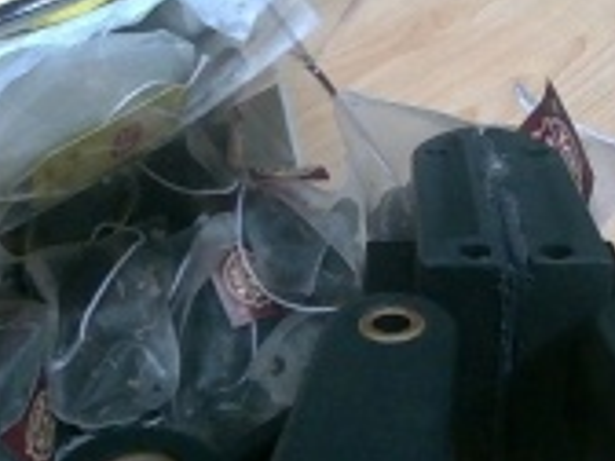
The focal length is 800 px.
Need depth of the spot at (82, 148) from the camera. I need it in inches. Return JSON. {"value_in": 5.6}
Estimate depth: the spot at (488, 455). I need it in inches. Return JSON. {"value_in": 3.4}
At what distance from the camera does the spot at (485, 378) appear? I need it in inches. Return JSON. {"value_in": 3.3}
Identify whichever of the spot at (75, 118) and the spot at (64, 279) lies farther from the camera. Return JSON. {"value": "spot at (64, 279)"}
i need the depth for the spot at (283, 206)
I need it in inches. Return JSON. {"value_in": 8.1}
